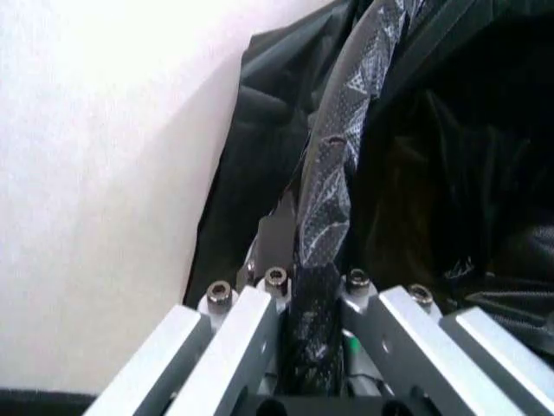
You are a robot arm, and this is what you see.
Question: Need the camera-distance difference: the spot at [98, 33] minus the spot at [411, 315]. Use cm.
Answer: The spot at [98, 33] is 19.6 cm farther back.

Question: Where along the depth axis is the spot at [160, 295], counting from the camera? Use cm.
Answer: Around 38.1 cm.

Question: What's the range from the camera to the spot at [106, 227]? Use cm.
Answer: Roughly 33.1 cm from the viewpoint.

Question: Estimate the distance from the camera to the spot at [98, 174]. Use cm.
Answer: That's 31.0 cm.

Question: In this picture, how far from the camera is the spot at [48, 107]? Use cm.
Answer: It's 27.8 cm away.

Question: What's the camera depth reading for the spot at [166, 155]? Use cm.
Answer: About 32.4 cm.

